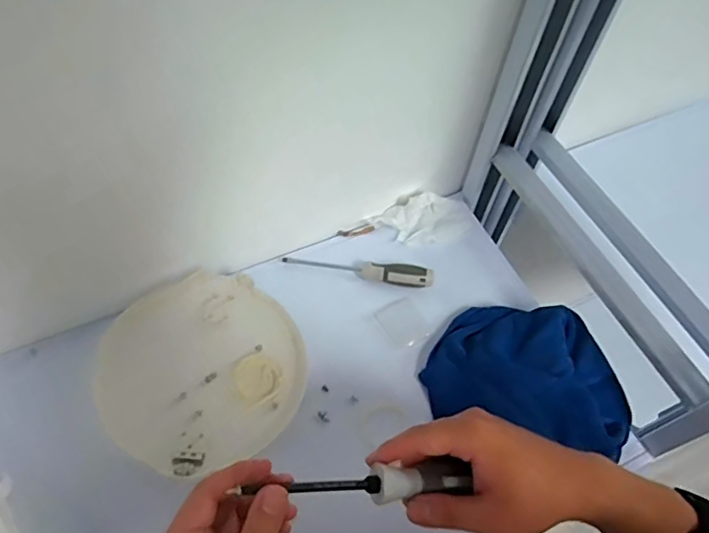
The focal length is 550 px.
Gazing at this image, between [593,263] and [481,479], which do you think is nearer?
[481,479]

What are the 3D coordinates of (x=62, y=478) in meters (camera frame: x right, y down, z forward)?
(-0.277, 0.200, 0.517)

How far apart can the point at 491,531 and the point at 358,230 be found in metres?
0.442

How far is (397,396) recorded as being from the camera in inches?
24.01

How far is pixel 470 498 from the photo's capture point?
37.2 centimetres

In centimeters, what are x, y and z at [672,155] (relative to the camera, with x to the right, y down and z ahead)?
(57.4, -20.0, 98.1)

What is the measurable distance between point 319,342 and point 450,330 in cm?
15.7

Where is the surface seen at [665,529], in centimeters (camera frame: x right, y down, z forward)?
(20.9, 17.7, 36.5)

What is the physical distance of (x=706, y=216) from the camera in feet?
3.309

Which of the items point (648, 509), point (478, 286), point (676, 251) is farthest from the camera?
point (676, 251)

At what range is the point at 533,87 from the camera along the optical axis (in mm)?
628

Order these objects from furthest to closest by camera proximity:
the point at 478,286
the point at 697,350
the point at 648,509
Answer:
the point at 478,286 → the point at 697,350 → the point at 648,509

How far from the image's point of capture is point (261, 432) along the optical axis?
551 mm

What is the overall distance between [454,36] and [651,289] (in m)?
0.366

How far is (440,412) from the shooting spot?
1.954 ft

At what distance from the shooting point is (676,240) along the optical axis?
1087 millimetres

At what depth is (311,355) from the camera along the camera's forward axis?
0.619 metres

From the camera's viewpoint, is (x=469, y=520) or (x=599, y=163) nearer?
(x=469, y=520)

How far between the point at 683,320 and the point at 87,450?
624 mm

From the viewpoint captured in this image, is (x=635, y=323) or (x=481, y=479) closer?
(x=481, y=479)

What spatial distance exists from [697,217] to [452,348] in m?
0.693

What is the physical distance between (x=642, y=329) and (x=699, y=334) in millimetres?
60

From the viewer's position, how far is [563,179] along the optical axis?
677mm
